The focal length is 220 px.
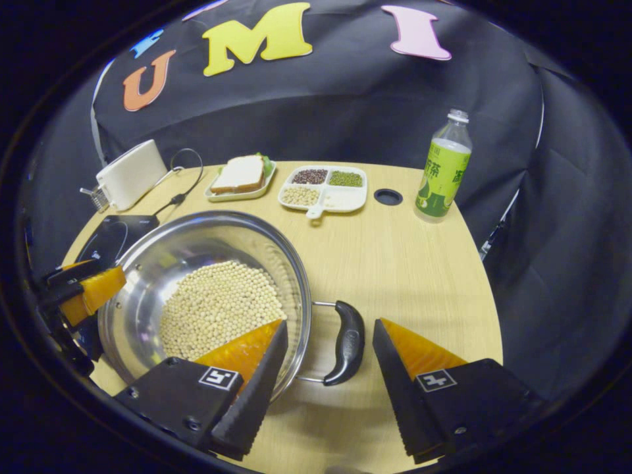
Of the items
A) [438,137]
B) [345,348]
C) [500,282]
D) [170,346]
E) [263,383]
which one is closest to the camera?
[263,383]

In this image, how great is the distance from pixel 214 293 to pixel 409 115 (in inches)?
25.74

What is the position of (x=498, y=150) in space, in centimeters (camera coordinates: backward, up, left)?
(-43.6, 32.6, -57.5)

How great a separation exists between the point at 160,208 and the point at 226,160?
1.049ft

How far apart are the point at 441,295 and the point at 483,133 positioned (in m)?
0.598

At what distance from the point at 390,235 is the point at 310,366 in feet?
0.776

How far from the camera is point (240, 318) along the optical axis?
0.738 ft

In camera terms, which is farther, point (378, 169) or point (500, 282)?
point (500, 282)

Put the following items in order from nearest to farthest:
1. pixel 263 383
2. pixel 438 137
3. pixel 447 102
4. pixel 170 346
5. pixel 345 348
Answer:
pixel 263 383 < pixel 345 348 < pixel 170 346 < pixel 438 137 < pixel 447 102

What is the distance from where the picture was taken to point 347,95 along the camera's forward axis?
454mm

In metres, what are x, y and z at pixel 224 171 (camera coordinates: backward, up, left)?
(-0.435, 0.170, 0.211)

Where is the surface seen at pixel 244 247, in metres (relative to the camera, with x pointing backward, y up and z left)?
(-0.268, -0.016, 0.094)

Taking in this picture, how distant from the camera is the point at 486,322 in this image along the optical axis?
184mm

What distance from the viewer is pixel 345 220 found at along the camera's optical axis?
0.344 metres

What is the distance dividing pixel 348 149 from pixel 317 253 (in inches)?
17.51

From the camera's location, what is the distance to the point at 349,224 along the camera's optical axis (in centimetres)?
33.6

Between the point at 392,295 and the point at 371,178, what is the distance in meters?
0.308

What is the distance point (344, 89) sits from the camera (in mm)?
441

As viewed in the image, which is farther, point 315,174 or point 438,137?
point 315,174

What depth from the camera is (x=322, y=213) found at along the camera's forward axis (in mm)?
363

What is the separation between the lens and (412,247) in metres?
0.291

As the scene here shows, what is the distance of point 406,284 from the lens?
0.247 meters

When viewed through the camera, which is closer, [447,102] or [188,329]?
[188,329]
